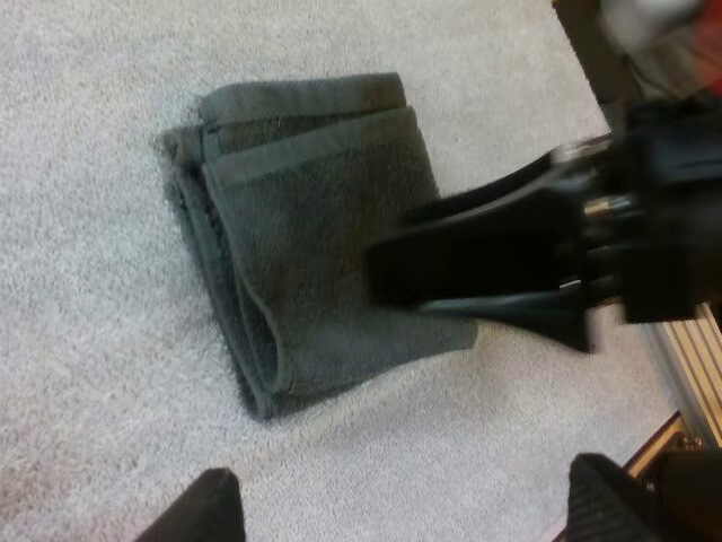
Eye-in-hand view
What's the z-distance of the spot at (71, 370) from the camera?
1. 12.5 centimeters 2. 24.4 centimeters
2
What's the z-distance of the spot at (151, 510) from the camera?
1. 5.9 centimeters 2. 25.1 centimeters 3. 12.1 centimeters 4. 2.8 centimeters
2
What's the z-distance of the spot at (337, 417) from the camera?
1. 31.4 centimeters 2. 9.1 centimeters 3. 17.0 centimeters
1
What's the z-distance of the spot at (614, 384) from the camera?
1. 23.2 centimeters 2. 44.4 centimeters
2
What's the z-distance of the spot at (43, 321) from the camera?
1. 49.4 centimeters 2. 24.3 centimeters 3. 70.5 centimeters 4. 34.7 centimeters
2
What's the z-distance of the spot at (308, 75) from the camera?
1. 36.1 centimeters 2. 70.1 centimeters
1
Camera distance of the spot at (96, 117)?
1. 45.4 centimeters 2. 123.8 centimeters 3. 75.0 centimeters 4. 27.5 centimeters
4
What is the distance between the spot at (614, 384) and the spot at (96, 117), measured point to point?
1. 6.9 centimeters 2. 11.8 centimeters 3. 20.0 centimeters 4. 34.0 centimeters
4
